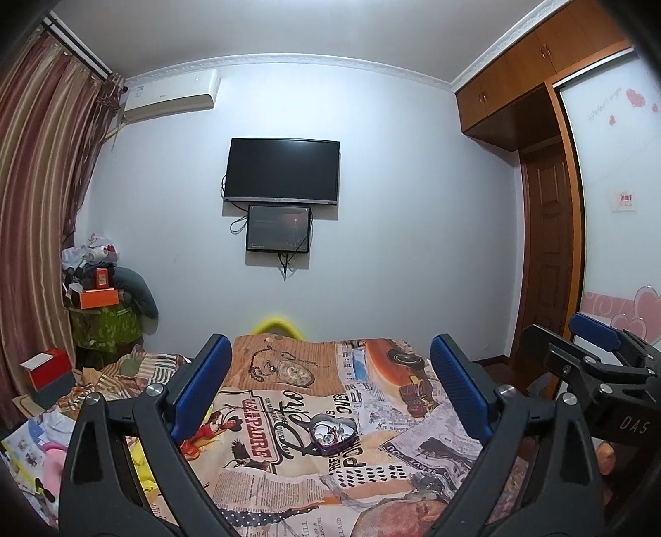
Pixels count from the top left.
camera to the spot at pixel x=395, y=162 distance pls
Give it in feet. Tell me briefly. 5.5 feet.
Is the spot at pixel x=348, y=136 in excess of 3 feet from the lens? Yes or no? yes
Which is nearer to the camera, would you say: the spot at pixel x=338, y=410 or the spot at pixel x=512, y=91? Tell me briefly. The nearer one is the spot at pixel x=338, y=410.
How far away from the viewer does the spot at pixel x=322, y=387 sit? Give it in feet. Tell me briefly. It's about 2.5 feet away.
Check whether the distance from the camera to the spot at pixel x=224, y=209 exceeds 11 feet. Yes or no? no
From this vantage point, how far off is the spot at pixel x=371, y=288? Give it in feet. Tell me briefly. 5.6 feet from the camera.
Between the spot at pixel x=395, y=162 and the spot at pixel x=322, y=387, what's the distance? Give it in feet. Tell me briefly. My estimate is 5.1 feet.
